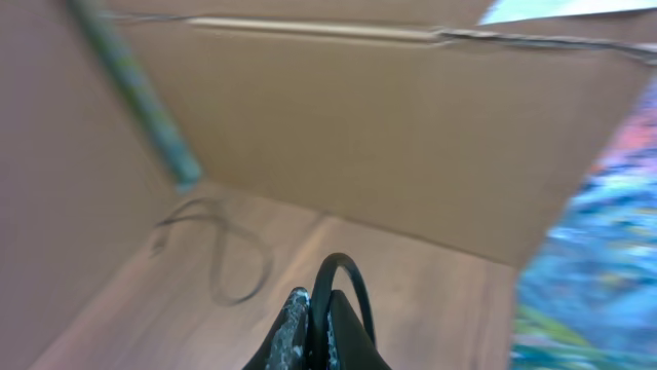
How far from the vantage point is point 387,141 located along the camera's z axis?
0.527 meters

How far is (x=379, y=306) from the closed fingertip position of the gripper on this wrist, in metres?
0.566

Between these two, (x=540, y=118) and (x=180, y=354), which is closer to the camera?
(x=540, y=118)

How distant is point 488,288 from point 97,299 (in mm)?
800

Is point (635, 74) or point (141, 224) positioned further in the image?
point (141, 224)

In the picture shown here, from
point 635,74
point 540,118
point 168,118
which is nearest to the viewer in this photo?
point 635,74

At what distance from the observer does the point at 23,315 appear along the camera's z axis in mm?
604

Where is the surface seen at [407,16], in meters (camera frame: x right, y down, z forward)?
(0.091, -0.186, 0.370)

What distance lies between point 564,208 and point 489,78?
0.811ft

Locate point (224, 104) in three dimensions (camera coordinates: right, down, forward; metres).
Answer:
(-0.194, -0.152, 0.638)

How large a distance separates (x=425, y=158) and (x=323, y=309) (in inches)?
18.74

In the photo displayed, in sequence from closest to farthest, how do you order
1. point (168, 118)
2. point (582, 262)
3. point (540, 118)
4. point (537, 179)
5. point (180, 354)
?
point (540, 118) < point (537, 179) < point (180, 354) < point (582, 262) < point (168, 118)

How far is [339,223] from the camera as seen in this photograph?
75.6 centimetres

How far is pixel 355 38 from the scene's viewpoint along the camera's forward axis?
0.413 m

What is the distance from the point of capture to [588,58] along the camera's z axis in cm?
32.6

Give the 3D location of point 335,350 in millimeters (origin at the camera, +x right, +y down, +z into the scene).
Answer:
(2, 32, 63)

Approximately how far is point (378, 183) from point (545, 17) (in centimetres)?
35.8

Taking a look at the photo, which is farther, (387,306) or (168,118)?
(168,118)

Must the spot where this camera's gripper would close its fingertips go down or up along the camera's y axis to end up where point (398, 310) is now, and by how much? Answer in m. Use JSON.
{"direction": "down", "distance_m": 0.198}

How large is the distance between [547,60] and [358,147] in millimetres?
291

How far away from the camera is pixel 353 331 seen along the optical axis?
68mm

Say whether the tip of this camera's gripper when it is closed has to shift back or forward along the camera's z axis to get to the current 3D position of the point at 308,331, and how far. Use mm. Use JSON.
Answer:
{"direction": "back", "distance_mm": 23}

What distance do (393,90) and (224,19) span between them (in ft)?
0.876

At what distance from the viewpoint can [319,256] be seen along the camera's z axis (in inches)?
27.83

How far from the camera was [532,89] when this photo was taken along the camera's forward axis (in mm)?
371

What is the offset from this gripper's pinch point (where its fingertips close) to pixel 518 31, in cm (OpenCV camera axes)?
(19.6, -18.9, 24.0)

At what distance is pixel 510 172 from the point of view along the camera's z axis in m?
0.472
